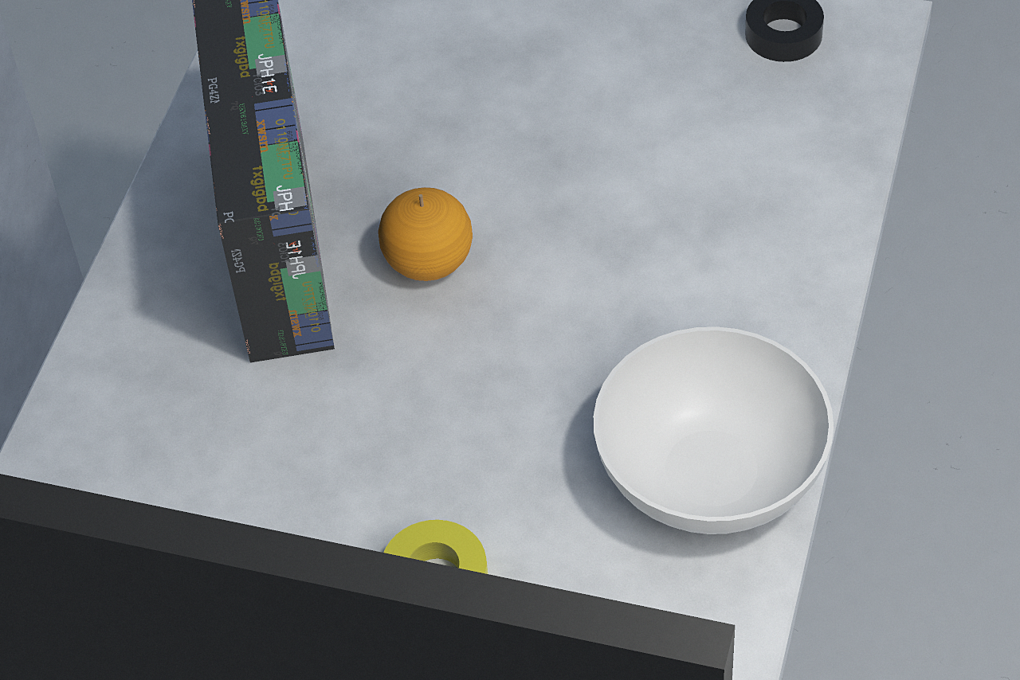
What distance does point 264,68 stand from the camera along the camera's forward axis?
1503 mm

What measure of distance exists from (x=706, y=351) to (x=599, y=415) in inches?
3.64

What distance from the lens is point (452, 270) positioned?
1552 mm

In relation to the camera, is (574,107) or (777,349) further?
(574,107)

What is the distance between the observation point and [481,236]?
159.5cm

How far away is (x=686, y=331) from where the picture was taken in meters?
1.464

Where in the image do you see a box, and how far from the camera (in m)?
[261, 178], 1.443 m

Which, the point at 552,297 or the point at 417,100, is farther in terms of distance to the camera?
the point at 417,100

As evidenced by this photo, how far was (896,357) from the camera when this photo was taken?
2376 millimetres

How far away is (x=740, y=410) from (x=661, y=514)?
126 mm

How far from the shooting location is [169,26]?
273.3 centimetres

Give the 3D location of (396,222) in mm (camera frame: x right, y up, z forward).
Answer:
(-76, 79, 1535)

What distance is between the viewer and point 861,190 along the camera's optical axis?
1.603 metres

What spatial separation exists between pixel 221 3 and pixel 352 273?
0.204 metres

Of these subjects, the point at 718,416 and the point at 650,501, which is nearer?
the point at 650,501

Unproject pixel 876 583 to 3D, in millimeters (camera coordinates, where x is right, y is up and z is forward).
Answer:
(354, -235, 2210)

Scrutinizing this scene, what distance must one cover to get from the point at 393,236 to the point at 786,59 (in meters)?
0.346

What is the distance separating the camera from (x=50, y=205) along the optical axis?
87.27 inches
